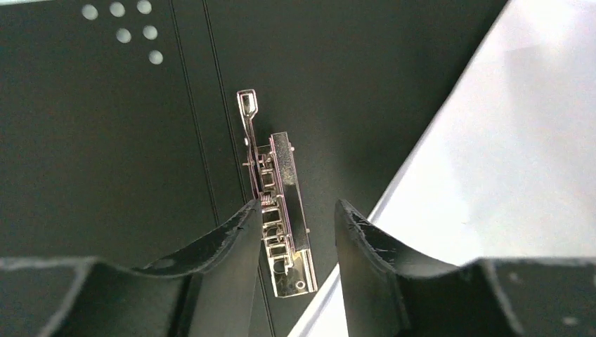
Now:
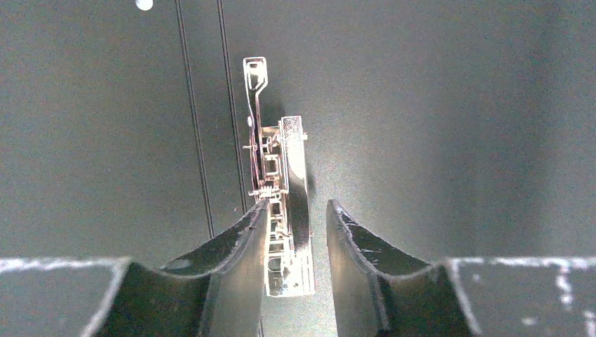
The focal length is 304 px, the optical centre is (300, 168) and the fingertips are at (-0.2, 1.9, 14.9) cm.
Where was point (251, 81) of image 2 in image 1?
[244, 109]
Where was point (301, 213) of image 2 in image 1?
[296, 215]
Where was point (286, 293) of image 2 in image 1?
[292, 293]
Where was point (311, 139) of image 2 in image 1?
[299, 152]
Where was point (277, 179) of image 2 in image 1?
[274, 189]
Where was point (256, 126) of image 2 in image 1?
[252, 145]
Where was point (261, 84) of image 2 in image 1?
[253, 111]
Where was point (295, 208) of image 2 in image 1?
[291, 214]
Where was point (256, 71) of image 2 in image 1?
[248, 101]
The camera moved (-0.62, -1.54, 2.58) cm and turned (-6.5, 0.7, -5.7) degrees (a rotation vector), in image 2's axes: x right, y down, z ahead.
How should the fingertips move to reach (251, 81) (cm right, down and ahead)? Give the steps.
Match in image 1: (244, 109)
Lens distortion: small
With the camera's turn undone = (244, 109) rotated by (6.5, -0.7, 5.7) degrees = (246, 66)
Disparity in y = 66 - 81 = -15 px
Pixels from centre = 66 - 168 = -102 px
Depth = (focal length * move down - pixels from centre * move ahead) / disparity = (304 * (-1.54) - (-102) * 2.58) / (-15) = (-468.16 - (-263.16)) / (-15) = -205 / (-15) = 13.7 cm
Right of the camera = (x - centre x) * depth / focal length = (251 - 300) * 13.7 / 304 = -2.2 cm
Down from the camera = (y - centre y) * depth / focal length = (81 - 168) * 13.7 / 304 = -3.9 cm
Offset = (right, down, depth) - fingertips = (-2.2, -3.9, 13.7) - (-0.2, 1.9, 14.9) = (-2.0, -5.8, -1.2) cm
Between the fingers? no
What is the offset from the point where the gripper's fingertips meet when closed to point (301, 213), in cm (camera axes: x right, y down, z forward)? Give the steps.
Match in image 1: (296, 215)
Lens distortion: small
With the camera's turn undone = (296, 215) rotated by (6.5, -0.7, 5.7) degrees = (289, 179)
Disparity in y = 179 - 213 = -34 px
Pixels from centre = 179 - 168 = 11 px
Depth = (focal length * move down - pixels from centre * move ahead) / disparity = (304 * (-1.54) - 11 * 2.58) / (-34) = (-468.16 - 28.38) / (-34) = -496.54 / (-34) = 14.6 cm
Right of the camera = (x - centre x) * depth / focal length = (301 - 300) * 14.6 / 304 = 0.0 cm
Down from the camera = (y - centre y) * depth / focal length = (213 - 168) * 14.6 / 304 = 2.2 cm
Offset = (right, down, depth) - fingertips = (0.0, 2.2, 14.6) - (-0.2, 1.9, 14.9) = (0.2, 0.3, -0.3) cm
Between the fingers? yes
